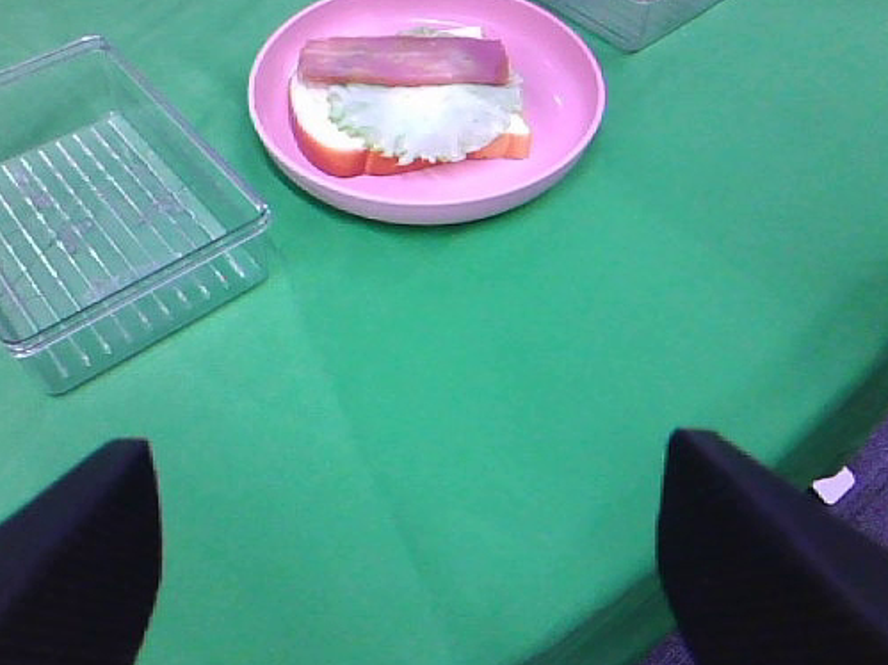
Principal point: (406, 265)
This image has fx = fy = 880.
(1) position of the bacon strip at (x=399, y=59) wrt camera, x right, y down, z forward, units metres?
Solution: (-0.004, -0.125, 0.534)
